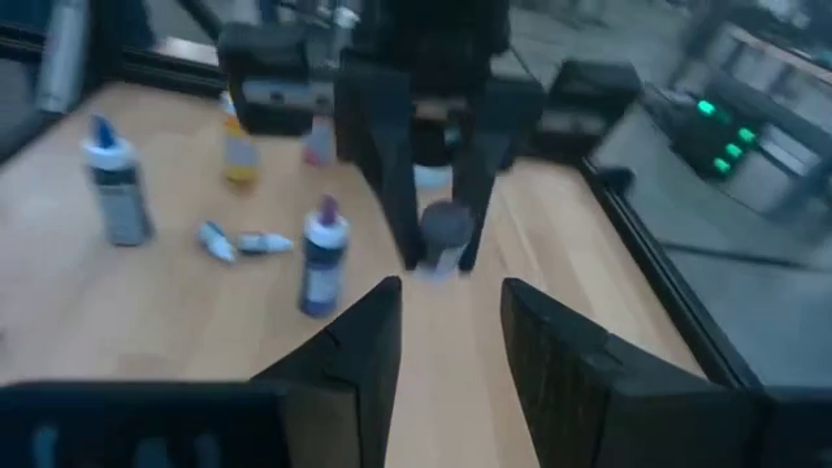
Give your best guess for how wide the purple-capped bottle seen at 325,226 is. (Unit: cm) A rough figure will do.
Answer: 3
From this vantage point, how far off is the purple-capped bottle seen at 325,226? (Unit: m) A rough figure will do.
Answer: 0.32
